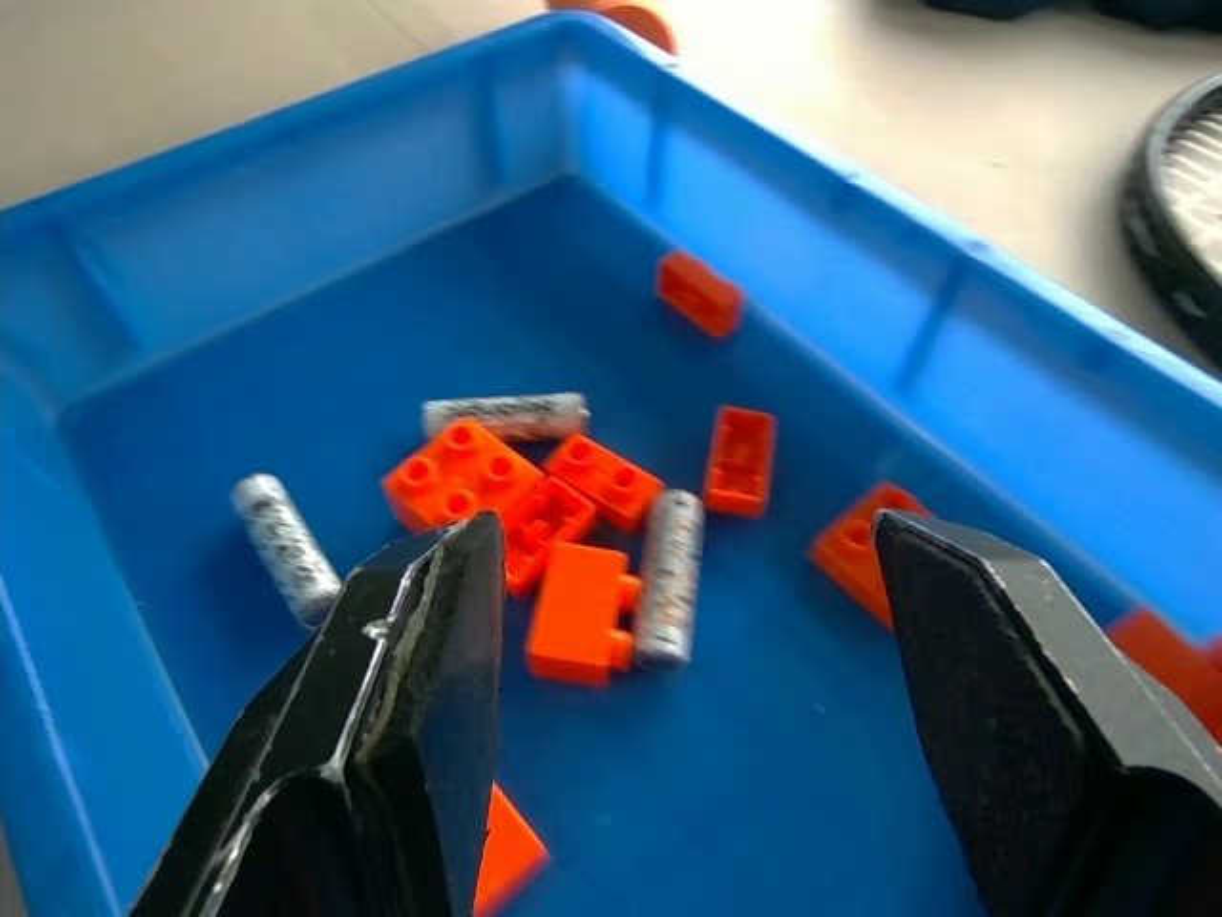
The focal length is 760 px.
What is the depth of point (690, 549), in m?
0.193
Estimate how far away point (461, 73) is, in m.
0.253
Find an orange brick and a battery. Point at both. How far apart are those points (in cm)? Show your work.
Orange brick: at (464, 472), depth ≈ 20.1 cm
Battery: at (277, 530), depth ≈ 19.6 cm
Offset in the image plane ≈ 5.0 cm
Depth offset = 20.1 - 19.6 = 0.5 cm
Distance = √(offset in the image plane² + depth offset²) = √(5.0² + 0.5²) = 5.0 cm
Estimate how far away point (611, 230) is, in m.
0.284
